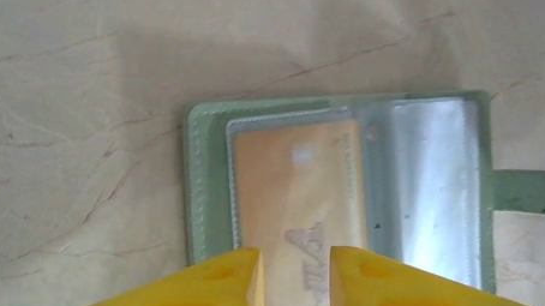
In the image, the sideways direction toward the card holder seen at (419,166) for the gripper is right.
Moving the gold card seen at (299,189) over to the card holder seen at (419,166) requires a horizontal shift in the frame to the right.
